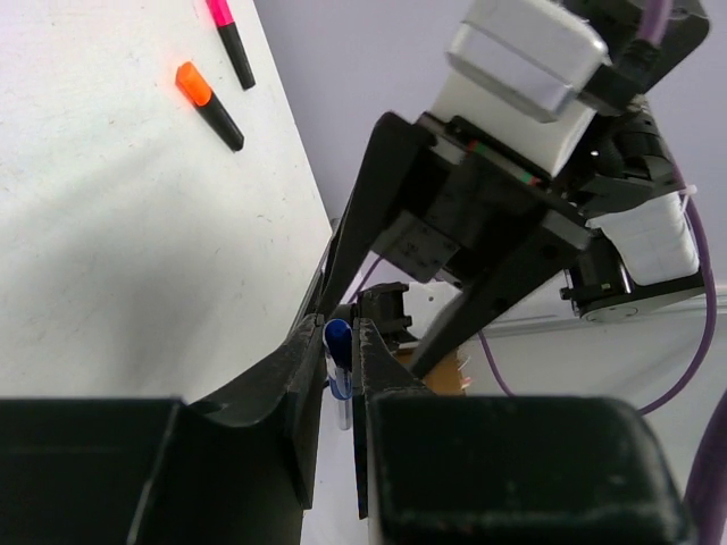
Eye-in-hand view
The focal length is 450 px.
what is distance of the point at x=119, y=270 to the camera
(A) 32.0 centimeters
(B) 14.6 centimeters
A
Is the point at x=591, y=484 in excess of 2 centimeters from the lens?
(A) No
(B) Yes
B
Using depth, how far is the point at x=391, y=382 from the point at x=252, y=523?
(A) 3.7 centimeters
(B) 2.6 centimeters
A
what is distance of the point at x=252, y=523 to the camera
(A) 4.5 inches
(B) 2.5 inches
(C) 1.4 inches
B
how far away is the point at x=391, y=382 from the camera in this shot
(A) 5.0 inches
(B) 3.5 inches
B
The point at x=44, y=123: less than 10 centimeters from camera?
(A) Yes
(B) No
B
